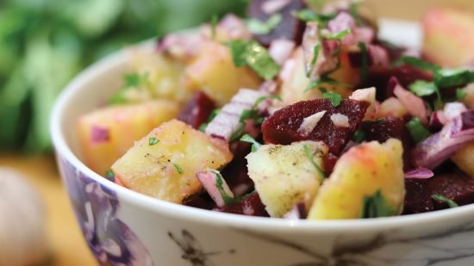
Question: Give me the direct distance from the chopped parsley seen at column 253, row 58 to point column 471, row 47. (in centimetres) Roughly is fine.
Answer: 7 cm

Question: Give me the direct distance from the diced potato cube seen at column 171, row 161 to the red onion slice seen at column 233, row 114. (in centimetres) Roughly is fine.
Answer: 3 cm

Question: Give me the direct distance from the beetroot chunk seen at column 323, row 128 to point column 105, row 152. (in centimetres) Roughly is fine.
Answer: 8 cm

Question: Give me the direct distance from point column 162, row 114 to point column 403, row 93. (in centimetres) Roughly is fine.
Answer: 7 cm

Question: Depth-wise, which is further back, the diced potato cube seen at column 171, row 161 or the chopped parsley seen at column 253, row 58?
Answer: the chopped parsley

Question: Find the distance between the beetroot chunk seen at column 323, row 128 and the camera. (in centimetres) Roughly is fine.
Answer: 23 cm

